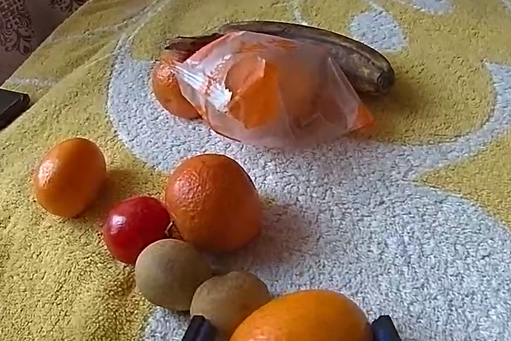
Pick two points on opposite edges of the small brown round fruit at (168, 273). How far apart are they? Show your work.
Actual span ≈ 2.5 cm
Edge pixels: (150, 301), (189, 244)
Span in the image = √((189 - 150)² + (301 - 244)²) = 69 px
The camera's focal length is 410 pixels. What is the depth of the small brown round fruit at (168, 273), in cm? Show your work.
Distance = focal length · actual span / span in the image = 410 · 2.5 / 69 = 14.9 cm
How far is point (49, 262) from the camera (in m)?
0.172
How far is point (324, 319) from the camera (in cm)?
10.6
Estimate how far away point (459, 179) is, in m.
0.170
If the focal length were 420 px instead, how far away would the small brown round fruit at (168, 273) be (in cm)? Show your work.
Distance = focal length · actual span / span in the image = 420 · 2.5 / 69 = 15.2 cm
